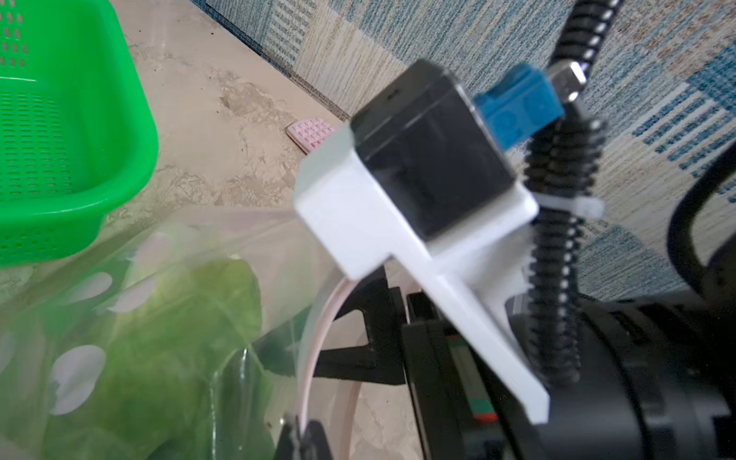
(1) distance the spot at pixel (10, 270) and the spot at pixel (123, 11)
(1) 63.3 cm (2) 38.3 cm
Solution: (2) 38.3 cm
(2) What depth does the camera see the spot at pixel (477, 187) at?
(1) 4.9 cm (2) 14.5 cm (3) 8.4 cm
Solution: (3) 8.4 cm
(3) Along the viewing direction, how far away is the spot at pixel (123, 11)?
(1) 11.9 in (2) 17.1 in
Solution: (2) 17.1 in
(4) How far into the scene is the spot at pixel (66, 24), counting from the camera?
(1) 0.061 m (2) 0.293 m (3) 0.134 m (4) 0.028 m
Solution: (2) 0.293 m
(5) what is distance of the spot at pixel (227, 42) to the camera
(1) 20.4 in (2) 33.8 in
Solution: (1) 20.4 in
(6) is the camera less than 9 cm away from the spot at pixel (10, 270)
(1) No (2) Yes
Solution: (1) No
